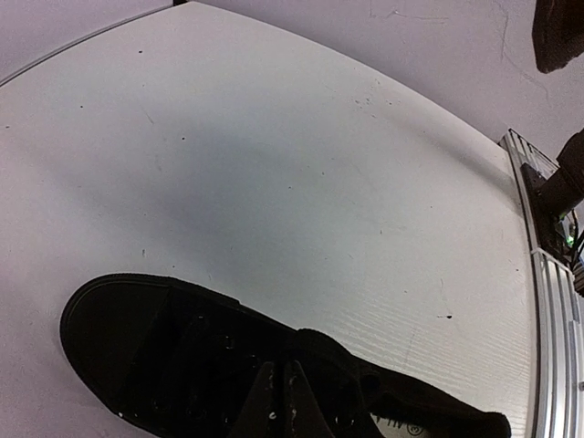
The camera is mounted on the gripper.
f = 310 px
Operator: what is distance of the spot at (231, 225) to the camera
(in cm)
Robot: 23.4cm
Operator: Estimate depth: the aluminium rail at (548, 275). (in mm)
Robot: 284mm
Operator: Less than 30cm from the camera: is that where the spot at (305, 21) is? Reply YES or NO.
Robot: NO
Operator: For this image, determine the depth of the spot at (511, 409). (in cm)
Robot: 18.5cm
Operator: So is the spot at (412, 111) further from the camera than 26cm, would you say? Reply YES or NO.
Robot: YES
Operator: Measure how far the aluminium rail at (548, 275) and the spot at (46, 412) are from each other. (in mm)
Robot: 499mm
